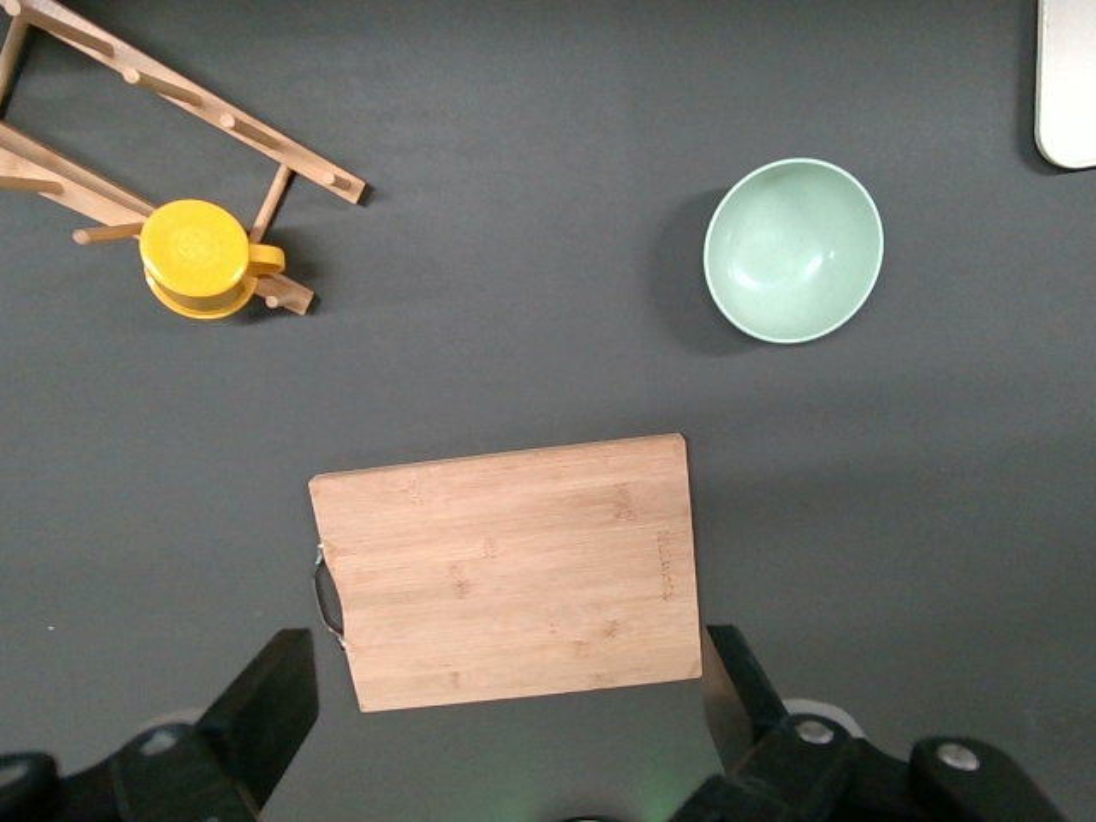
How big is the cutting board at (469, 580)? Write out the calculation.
Physical span ≈ 32.2 cm
Opposite edges: (339, 595), (691, 555)
Span in the image = √((691 - 339)² + (595 - 555)²) = 354 px
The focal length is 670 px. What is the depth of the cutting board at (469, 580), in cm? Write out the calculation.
Distance from the camera = focal length × physical span / span in the image = 670 × 32.2 / 354 = 60.9 cm
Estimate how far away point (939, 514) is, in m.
0.60
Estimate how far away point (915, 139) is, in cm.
52.6
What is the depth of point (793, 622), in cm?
62.3
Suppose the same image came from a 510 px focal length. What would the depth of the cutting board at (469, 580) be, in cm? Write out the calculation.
Distance from the camera = focal length × physical span / span in the image = 510 × 32.2 / 354 = 46.4 cm
